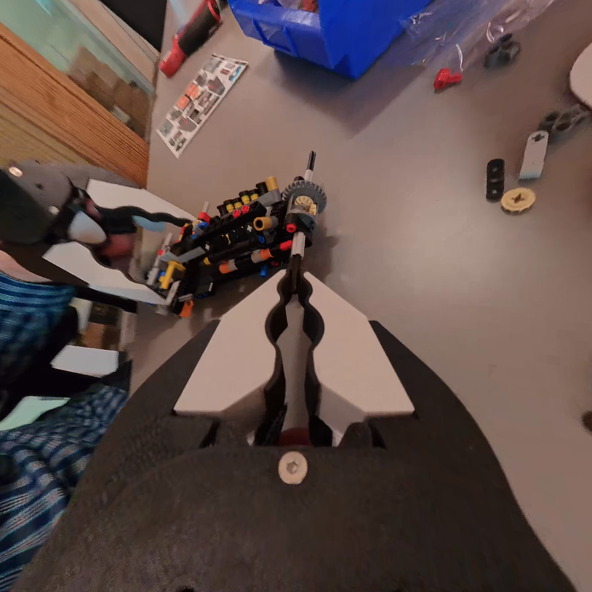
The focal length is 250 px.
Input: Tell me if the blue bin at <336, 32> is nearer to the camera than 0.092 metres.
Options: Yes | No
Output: No
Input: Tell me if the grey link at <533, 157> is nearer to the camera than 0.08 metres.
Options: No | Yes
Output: No
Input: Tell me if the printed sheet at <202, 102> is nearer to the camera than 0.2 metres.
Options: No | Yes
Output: No
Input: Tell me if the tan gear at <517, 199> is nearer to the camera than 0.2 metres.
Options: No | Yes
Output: Yes
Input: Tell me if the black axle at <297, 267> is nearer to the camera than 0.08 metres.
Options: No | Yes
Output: No
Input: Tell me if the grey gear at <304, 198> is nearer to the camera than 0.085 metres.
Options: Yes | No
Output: No
